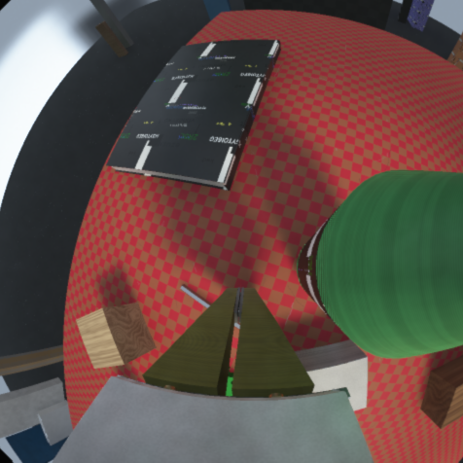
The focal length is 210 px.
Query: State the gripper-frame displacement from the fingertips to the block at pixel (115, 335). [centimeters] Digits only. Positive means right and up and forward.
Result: -10.0, -3.0, -3.9
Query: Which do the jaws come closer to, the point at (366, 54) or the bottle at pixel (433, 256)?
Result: bottle at pixel (433, 256)
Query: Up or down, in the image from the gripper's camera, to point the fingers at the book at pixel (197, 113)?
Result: up
